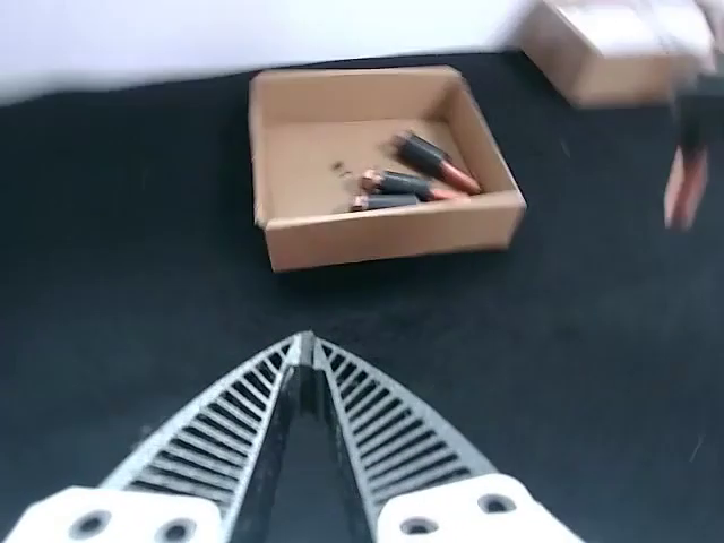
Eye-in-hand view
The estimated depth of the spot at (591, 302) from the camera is 37cm.
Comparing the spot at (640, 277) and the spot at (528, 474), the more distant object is the spot at (640, 277).
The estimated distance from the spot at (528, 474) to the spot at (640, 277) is 20cm.
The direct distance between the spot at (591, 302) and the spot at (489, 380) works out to 12cm.
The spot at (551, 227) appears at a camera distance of 42cm.
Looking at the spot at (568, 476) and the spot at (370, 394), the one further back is the spot at (568, 476).
